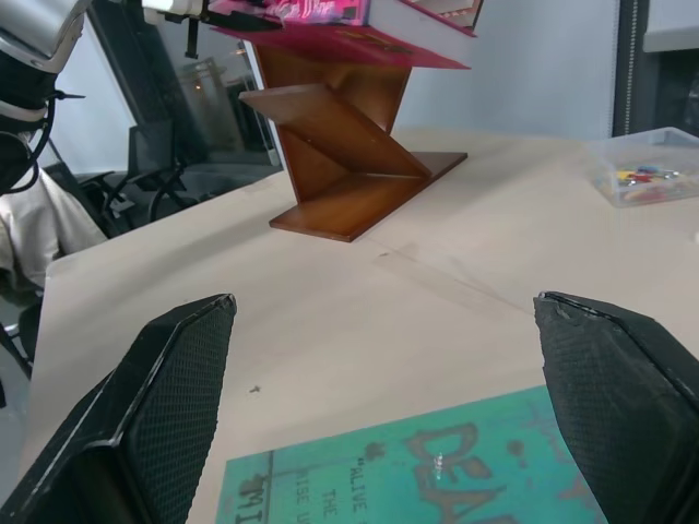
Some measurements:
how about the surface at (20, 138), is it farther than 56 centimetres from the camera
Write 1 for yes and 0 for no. 0
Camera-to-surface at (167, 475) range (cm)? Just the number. 6.5
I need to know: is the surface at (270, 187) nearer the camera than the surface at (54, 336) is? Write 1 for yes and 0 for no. 0
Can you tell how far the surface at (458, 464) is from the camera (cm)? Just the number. 21.2
